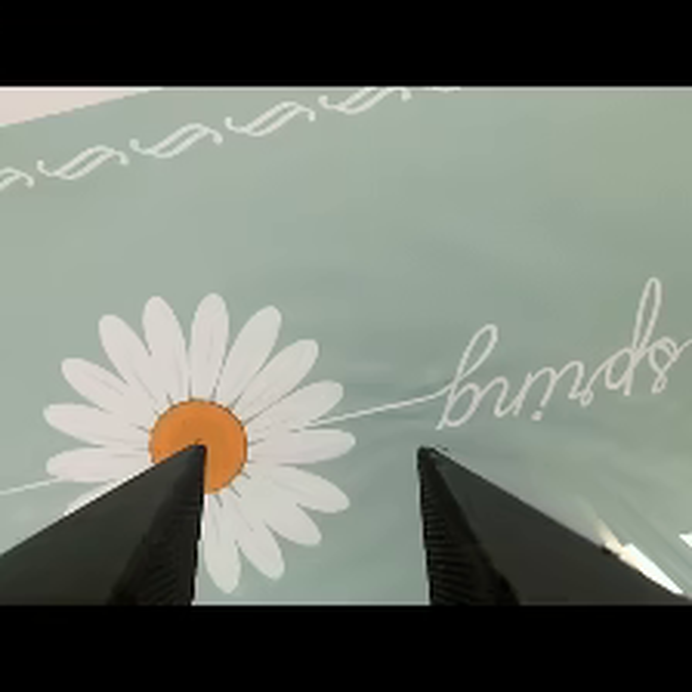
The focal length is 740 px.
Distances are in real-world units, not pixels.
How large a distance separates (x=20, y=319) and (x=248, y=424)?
9.6 centimetres

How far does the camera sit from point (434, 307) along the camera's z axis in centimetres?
28.8

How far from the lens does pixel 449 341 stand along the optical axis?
0.290m

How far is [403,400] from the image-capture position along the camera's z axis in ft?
0.963

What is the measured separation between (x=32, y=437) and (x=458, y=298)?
176mm

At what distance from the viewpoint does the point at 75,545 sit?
0.082 m

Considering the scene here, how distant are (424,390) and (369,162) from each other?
91 millimetres

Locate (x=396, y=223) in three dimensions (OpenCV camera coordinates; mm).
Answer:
(28, -51, 282)

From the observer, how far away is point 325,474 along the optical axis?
0.298 m

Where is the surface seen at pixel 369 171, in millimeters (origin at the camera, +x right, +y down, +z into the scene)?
(17, -70, 278)

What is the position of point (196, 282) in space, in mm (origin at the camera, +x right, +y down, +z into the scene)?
(-48, -29, 284)

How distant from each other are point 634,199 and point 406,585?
178mm

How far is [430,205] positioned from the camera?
281 mm

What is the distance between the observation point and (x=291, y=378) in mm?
291

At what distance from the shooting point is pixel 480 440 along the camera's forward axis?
0.975ft

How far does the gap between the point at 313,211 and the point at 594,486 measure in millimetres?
158

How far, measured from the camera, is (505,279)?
28.6 centimetres

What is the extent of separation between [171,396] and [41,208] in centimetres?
8.6
